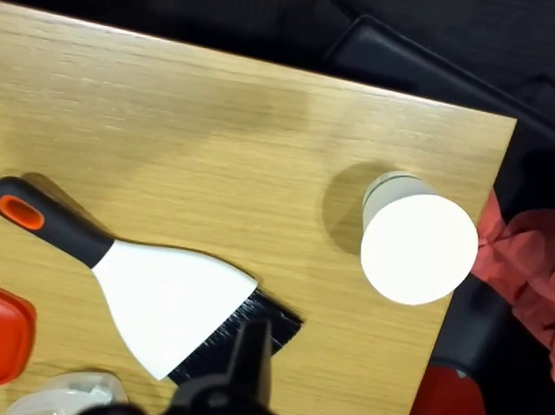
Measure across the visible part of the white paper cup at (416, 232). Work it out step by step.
True span ~ 8.7 cm
Edge pixels: (378, 290), (441, 196)
Span in the image = sqrt((441 - 378)**2 + (290 - 196)**2) = 113 px
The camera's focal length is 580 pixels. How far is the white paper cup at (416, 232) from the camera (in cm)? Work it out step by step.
Distance from the camera = focal length * true span / span in the image = 580 * 8.7 / 113 = 44.7 cm
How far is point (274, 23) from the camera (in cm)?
115.8
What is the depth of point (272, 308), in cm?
55.2
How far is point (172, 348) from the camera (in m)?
0.55
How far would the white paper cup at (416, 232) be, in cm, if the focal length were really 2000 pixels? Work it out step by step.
Distance from the camera = focal length * true span / span in the image = 2000 * 8.7 / 113 = 154.0 cm
